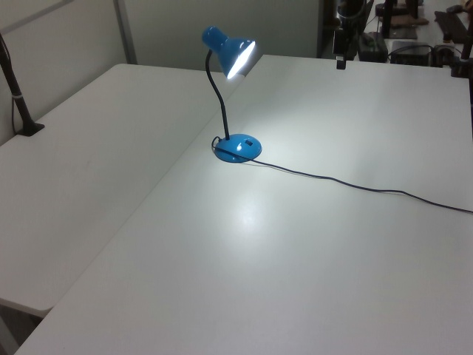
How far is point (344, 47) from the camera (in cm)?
104.6
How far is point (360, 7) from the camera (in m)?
1.025
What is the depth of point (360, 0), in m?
1.016
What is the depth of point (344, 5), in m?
1.024
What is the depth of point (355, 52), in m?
1.154
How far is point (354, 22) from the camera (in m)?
1.078
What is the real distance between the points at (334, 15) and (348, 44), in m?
0.075
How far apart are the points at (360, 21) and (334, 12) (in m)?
0.096
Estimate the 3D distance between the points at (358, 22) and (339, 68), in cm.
13.6
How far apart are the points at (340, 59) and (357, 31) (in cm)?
8.6
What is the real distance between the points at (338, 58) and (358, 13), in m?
0.108
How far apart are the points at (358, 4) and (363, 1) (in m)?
0.015
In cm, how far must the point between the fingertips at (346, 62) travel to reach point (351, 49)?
4.7
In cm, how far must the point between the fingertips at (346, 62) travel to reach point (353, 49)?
4.7
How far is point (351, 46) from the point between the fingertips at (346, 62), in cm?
5.0
